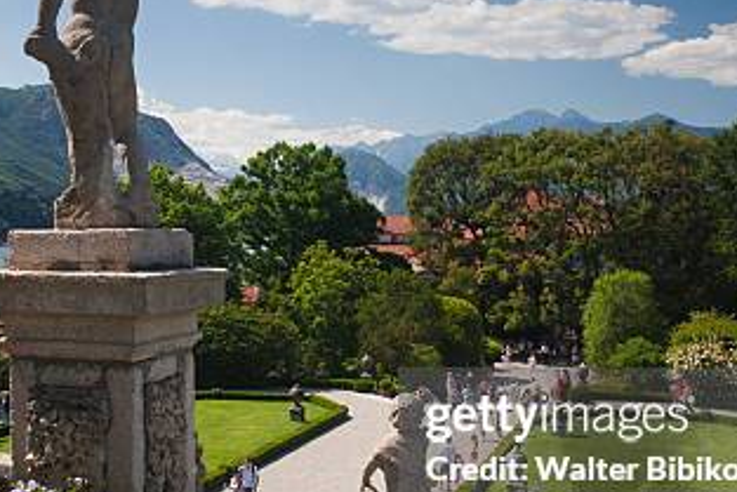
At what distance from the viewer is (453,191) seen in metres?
51.0

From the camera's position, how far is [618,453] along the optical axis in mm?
23290

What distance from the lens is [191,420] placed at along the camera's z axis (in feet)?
17.9

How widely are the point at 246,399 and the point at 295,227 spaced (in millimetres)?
17606

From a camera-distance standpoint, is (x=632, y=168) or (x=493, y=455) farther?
(x=632, y=168)

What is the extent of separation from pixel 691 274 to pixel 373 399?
1870 cm

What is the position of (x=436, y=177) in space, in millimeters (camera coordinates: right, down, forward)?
(3577, -3632, 51050)

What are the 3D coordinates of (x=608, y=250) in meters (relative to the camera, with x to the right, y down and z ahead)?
(11.20, 0.26, 45.61)

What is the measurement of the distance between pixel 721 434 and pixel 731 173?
791 inches

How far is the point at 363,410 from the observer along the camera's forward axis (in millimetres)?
32272

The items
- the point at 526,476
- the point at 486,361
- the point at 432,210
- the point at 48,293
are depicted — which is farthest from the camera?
the point at 432,210

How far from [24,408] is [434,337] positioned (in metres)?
31.1

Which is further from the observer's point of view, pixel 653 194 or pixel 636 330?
pixel 653 194

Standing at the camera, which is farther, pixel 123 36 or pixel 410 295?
pixel 410 295

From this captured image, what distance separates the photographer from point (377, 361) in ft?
119

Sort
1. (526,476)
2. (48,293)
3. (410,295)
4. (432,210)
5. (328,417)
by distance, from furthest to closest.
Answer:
1. (432,210)
2. (410,295)
3. (328,417)
4. (526,476)
5. (48,293)

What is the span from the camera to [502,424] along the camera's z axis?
91.0 ft

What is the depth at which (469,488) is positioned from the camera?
20.8 metres

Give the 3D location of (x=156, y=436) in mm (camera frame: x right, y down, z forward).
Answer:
(-1171, 1056, 5062)

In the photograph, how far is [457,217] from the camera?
165 feet

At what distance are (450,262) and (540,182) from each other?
601 cm

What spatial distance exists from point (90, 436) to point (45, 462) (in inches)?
12.4

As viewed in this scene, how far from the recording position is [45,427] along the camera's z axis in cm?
490
